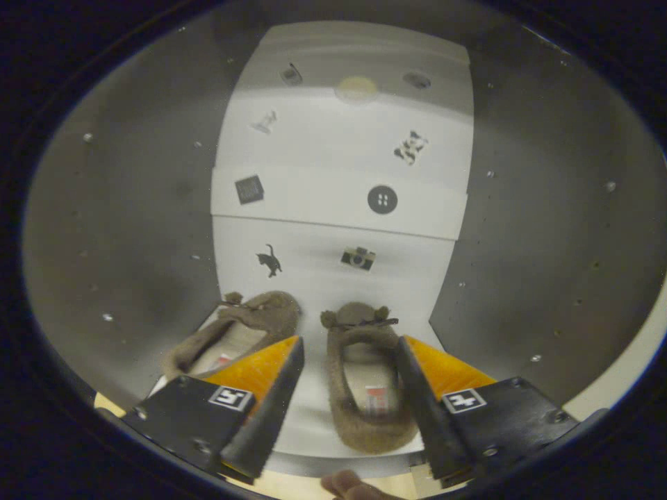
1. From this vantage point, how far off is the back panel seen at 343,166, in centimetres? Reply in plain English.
Estimated at 25.4 cm.
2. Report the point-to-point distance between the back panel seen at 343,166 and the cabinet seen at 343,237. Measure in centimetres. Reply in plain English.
They're about 10.2 cm apart.
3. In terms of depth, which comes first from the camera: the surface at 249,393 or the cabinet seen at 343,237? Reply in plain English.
The surface at 249,393 is in front.
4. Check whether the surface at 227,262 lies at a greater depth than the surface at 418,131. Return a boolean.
True
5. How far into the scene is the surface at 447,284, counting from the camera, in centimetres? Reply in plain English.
Maybe 29.2 cm.
